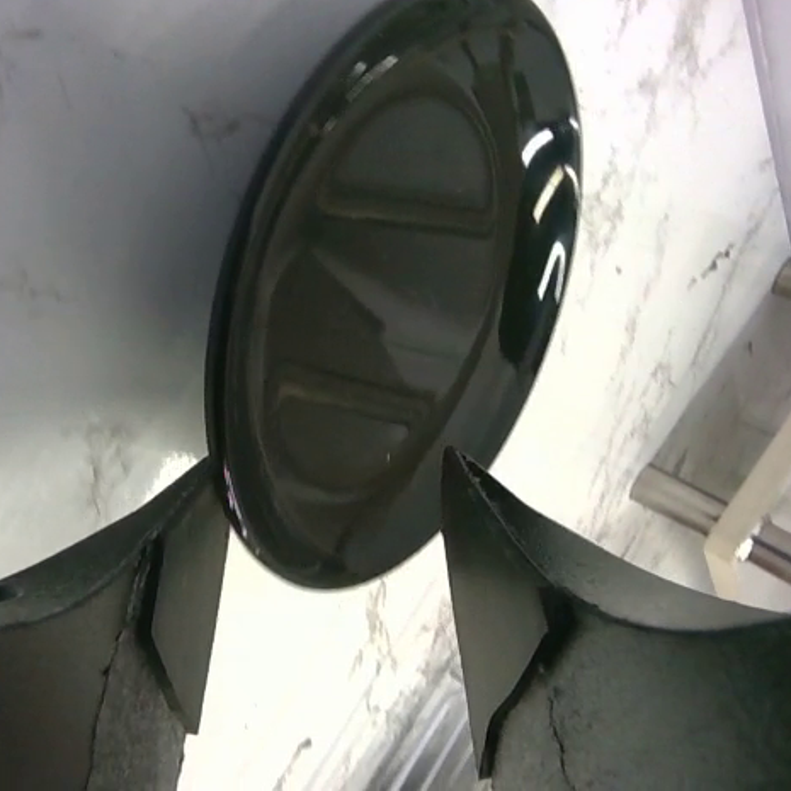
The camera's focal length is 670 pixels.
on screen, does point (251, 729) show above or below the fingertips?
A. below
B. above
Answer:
A.
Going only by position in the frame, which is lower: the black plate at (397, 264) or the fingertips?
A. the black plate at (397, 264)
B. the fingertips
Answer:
B.
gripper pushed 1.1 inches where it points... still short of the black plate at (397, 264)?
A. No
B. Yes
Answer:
B.
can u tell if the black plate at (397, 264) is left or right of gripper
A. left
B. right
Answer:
B.
